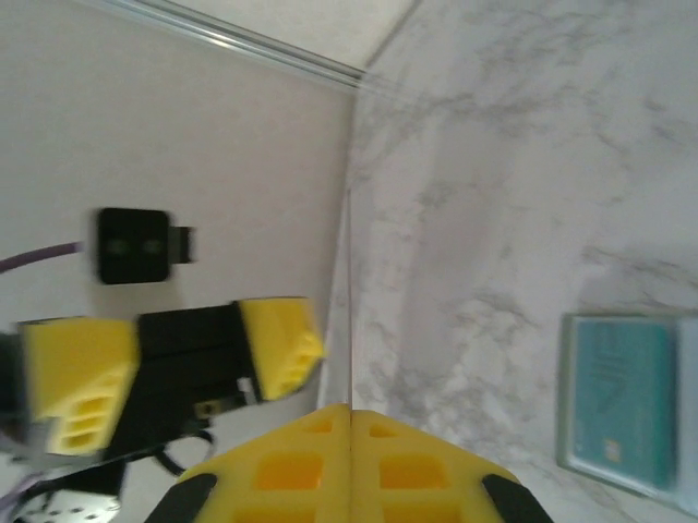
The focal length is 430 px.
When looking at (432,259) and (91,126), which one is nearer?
(432,259)

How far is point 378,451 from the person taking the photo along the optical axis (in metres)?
0.07

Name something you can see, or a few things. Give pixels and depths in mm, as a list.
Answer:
- card holder (622, 403): 248 mm

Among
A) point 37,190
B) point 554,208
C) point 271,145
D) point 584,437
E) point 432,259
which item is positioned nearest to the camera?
point 584,437

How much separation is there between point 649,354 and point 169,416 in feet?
0.85

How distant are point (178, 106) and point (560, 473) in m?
0.79

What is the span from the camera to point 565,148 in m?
0.34

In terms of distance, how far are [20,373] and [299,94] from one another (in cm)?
81.9

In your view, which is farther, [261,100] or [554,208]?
[261,100]

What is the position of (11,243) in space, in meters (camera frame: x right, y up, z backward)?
(-0.519, 0.033, -0.653)

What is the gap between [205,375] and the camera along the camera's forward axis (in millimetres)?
232

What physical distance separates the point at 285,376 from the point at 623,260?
0.23 meters

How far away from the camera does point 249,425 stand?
75.7 centimetres

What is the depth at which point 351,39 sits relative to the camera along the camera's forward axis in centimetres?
79.8

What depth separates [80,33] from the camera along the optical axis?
72.3cm

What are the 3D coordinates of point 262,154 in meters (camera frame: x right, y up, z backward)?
(-0.167, 0.214, -0.827)

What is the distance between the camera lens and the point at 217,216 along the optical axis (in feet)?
2.56

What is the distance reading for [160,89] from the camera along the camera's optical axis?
766mm
